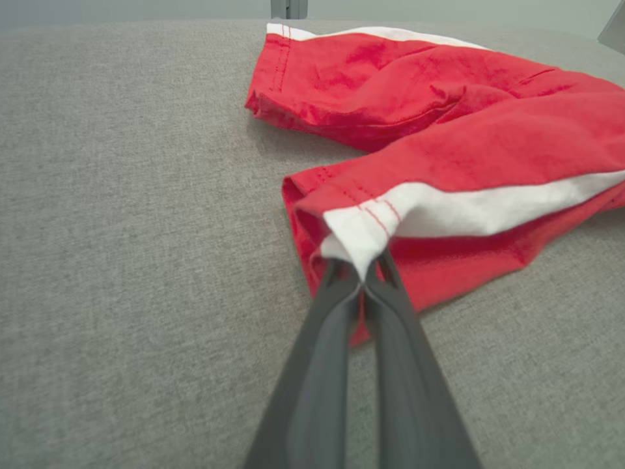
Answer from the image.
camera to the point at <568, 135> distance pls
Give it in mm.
122

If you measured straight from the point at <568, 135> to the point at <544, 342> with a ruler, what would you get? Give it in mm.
89

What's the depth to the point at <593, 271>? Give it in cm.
14.1

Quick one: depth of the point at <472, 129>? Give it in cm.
12.2

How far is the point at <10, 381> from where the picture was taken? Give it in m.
0.103

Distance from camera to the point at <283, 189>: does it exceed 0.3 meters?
No.

